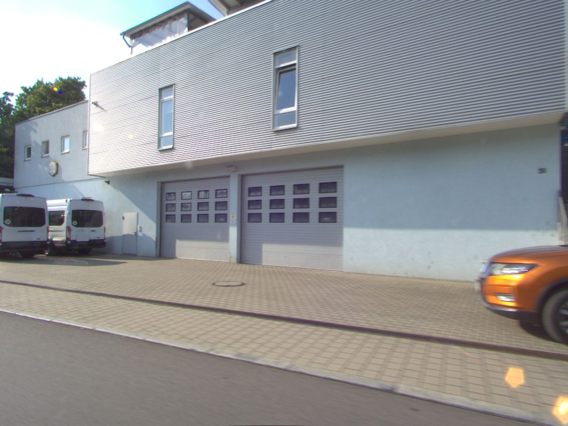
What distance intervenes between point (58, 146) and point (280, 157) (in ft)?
53.7

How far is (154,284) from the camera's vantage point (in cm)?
833

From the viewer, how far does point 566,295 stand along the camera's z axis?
4229mm

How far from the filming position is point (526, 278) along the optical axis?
176 inches

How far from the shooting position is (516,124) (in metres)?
9.25

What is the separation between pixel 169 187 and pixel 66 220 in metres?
5.05

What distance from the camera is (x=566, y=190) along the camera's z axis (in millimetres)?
10395

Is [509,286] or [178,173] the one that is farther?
[178,173]

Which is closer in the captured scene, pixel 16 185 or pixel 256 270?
pixel 256 270

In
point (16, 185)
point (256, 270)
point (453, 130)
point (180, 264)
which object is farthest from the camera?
point (16, 185)

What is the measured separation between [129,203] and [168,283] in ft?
34.9

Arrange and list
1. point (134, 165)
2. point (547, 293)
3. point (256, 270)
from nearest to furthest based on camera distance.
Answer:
1. point (547, 293)
2. point (256, 270)
3. point (134, 165)

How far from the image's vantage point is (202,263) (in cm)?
1320

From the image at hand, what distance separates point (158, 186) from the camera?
16.5 meters

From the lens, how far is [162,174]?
16.3m

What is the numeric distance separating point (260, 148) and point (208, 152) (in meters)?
2.43

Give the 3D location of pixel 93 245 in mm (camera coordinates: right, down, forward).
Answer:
(-9439, 1540, 16792)

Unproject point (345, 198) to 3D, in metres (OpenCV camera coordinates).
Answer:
(2.03, -0.46, 11.74)

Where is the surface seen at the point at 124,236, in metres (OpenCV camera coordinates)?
(-8.23, 1.16, 17.58)

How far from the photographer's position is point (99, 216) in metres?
17.2

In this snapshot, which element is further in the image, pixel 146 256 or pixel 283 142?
pixel 146 256

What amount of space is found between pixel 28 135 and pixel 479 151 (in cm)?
2696

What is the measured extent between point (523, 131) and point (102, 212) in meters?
17.6
